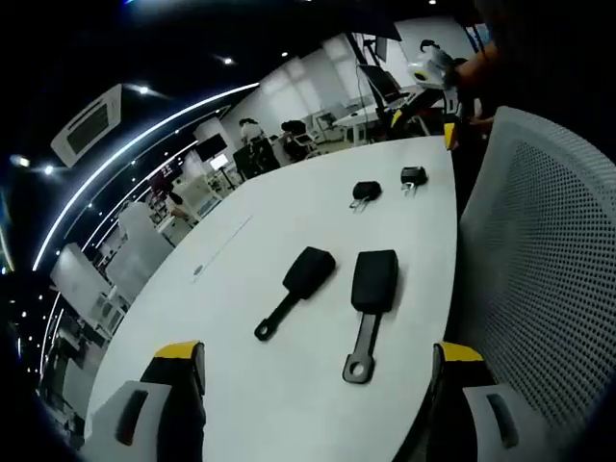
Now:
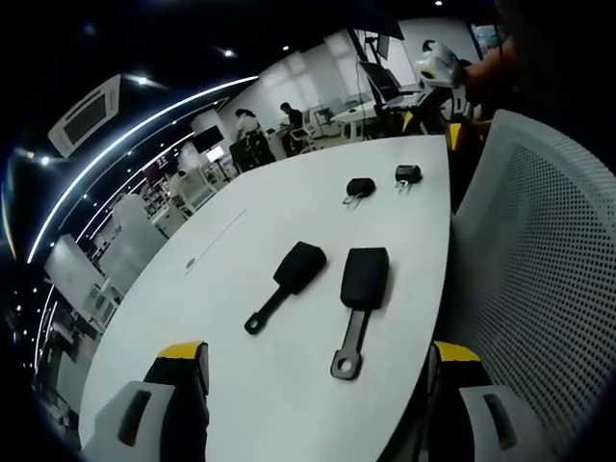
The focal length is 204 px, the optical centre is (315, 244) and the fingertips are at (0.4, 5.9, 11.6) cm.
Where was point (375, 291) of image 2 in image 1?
[385, 294]
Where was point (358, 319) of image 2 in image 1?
[369, 322]
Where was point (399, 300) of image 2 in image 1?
[410, 303]
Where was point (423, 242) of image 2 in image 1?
[430, 243]
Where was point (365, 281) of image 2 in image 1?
[375, 284]
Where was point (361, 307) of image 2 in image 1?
[372, 310]
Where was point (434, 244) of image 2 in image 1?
[442, 245]
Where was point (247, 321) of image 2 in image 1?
[257, 328]
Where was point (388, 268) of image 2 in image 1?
[397, 270]
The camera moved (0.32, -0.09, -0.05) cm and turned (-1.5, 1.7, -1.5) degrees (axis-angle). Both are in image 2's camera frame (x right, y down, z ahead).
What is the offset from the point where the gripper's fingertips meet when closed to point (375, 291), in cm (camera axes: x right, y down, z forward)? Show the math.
In image 1: (385, 294)
Lens distortion: small
Without the rotation = (385, 294) rotated by (1.5, -1.7, 1.5) degrees = (377, 290)
Parallax in x = 377 − 375 = 2 px, too small to triangulate
Depth by eye ≈ 21.5 cm
Right of the camera ≈ 6.6 cm
Down from the camera ≈ 5.3 cm
From the fingertips = (right, down, depth) − fingertips = (6.6, 5.3, 21.5) − (0.4, 5.9, 11.6) = (6.2, -0.6, 9.9) cm
Between the fingers? no
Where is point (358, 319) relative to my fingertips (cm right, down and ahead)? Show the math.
In image 1: (369, 322)
Lens distortion: small
Without the rotation = (369, 322) rotated by (1.5, -1.7, 1.5) degrees = (360, 317)
Parallax in x = 360 − 358 = 2 px, too small to triangulate
Depth by eye ≈ 21.5 cm
Right of the camera ≈ 4.9 cm
Down from the camera ≈ 8.4 cm
From the fingertips = (right, down, depth) − fingertips = (4.9, 8.4, 21.5) − (0.4, 5.9, 11.6) = (4.5, 2.5, 9.9) cm
Between the fingers? no
